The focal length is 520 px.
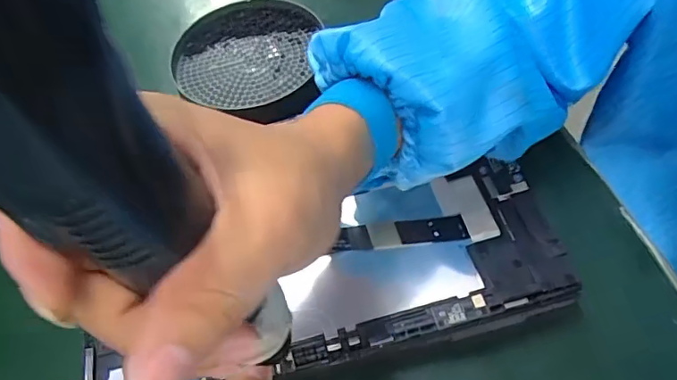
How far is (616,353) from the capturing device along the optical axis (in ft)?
0.839

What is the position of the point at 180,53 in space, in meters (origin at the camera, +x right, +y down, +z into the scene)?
(-0.118, -0.101, 0.381)

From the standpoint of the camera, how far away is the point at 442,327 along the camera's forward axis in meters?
0.244

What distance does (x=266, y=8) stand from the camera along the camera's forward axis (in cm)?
39.1

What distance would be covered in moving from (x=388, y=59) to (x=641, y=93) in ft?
0.573

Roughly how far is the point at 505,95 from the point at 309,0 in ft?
0.808

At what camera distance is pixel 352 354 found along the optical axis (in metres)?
0.243

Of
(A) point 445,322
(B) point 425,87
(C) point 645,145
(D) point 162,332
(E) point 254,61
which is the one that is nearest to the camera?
(D) point 162,332

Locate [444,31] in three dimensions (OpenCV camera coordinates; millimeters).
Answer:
(45, -68, 225)

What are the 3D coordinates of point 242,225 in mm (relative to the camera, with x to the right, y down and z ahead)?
(-25, 9, 135)

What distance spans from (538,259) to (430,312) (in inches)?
2.29

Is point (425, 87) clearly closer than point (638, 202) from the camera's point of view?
Yes

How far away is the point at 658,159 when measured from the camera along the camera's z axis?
1.058 feet

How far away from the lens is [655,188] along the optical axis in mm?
328

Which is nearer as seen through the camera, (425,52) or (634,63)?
(425,52)

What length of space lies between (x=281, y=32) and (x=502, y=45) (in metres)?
0.209

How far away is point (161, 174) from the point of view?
13.4 centimetres

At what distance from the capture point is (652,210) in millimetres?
332

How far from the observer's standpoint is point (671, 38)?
26.5 cm

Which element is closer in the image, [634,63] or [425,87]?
[425,87]

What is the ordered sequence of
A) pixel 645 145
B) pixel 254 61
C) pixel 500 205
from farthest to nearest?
pixel 254 61
pixel 645 145
pixel 500 205

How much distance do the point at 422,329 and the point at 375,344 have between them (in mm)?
23

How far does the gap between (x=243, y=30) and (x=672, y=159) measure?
11.65 inches
